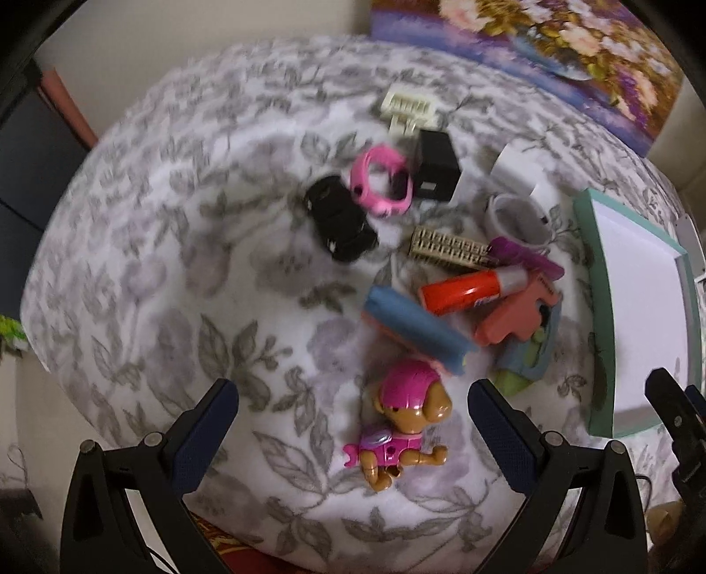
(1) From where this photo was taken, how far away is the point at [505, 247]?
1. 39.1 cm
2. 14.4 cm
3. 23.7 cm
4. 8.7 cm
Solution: 2.
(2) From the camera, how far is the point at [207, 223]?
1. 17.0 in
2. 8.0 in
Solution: 2.
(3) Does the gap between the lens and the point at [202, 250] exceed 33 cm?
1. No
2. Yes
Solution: 1.
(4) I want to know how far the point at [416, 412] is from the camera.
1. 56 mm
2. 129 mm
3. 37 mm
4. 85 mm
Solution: 2.
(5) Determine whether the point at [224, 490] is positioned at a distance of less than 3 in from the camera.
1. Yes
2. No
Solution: 2.
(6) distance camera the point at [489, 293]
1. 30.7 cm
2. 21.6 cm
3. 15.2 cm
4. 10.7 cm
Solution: 3.
